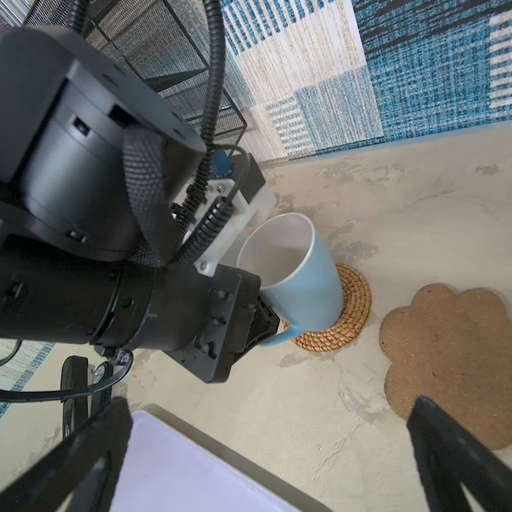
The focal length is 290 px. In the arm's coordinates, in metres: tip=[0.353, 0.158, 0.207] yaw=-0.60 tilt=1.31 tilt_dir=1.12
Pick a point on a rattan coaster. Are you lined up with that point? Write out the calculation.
Rattan coaster: pixel (327, 340)
Where the gripper would land if lowered straight down: (394, 501)
Error right in the picture ≈ -0.029 m
Error up in the picture ≈ 0.127 m
Picture right, in the arm's axes = (cos(yaw), sin(yaw)) = (cos(-0.60), sin(-0.60)) = (0.825, -0.565)
Picture up, in the arm's axes = (-sin(yaw), cos(yaw)) = (0.565, 0.825)
Move = error right × picture right + error up × picture up = -0.029 × (0.825, -0.565) + 0.127 × (0.565, 0.825) = (0.048, 0.121) m
New position = tip + move = (0.353, 0.158) + (0.048, 0.121) = (0.401, 0.279) m
Distance to move = √(0.048² + 0.121²) = 0.130 m
Lined up (within 0.02 m)? 0.130 ≥ 0.02, so no
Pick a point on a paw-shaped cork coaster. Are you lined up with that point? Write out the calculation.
Paw-shaped cork coaster: pixel (469, 359)
Where the gripper would land if lowered straight down: (394, 501)
Error right in the picture ≈ 0.086 m
Error up in the picture ≈ 0.078 m
Picture right, in the arm's axes = (cos(yaw), sin(yaw)) = (cos(-0.60), sin(-0.60)) = (0.825, -0.565)
Picture up, in the arm's axes = (-sin(yaw), cos(yaw)) = (0.565, 0.825)
Move = error right × picture right + error up × picture up = 0.086 × (0.825, -0.565) + 0.078 × (0.565, 0.825) = (0.115, 0.016) m
New position = tip + move = (0.353, 0.158) + (0.115, 0.016) = (0.468, 0.174) m
Distance to move = √(0.115² + 0.016²) = 0.116 m
Lined up (within 0.02 m)? 0.116 ≥ 0.02, so no
